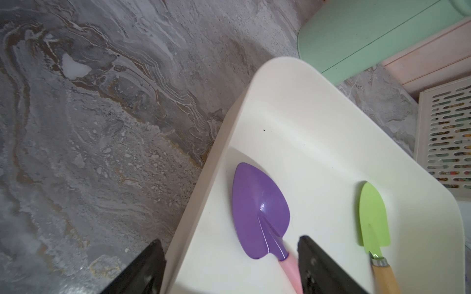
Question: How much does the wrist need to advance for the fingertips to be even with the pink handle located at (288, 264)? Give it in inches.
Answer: I'd say 1.9 in.

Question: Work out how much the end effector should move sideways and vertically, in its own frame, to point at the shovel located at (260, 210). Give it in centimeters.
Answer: Move 3.2 cm to the right and 4.7 cm down.

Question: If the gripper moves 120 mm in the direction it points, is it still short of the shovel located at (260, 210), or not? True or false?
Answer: False

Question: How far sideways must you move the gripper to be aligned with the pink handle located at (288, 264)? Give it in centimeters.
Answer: Roughly 6.4 cm to the right.

